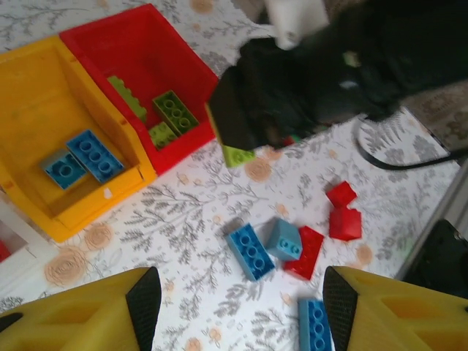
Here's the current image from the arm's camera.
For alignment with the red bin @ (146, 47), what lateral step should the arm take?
126 mm to the left.
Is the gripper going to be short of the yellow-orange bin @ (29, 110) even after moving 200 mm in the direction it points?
Yes.
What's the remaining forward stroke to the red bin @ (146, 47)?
354 mm.
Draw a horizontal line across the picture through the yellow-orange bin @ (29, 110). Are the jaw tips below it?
Yes.
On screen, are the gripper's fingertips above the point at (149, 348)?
Yes.
